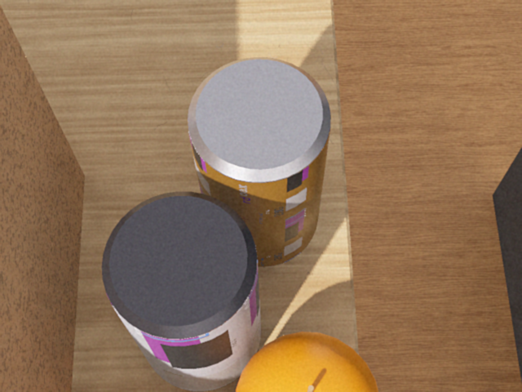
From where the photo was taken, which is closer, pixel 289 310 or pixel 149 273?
pixel 149 273

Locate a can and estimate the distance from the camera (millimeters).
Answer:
(186, 287), 326 millimeters

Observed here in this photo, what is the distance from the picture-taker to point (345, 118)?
1.348 metres

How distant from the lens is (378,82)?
1376mm

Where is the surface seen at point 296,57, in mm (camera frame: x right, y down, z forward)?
(23, -91, 518)

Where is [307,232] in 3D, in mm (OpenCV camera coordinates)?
(26, 20, 437)

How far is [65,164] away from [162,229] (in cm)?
12.4

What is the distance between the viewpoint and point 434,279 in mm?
1227

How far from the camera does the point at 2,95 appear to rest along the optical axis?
333mm

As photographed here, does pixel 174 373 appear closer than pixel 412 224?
Yes

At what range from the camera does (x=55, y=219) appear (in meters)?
0.410

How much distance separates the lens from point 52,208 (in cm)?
40.6

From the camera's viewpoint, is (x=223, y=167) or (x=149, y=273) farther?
(x=223, y=167)

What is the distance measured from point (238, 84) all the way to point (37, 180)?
0.353 ft

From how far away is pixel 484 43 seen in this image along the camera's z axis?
1.406 m

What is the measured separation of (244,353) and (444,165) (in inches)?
38.33

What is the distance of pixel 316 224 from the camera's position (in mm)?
450

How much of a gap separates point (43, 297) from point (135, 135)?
0.145m
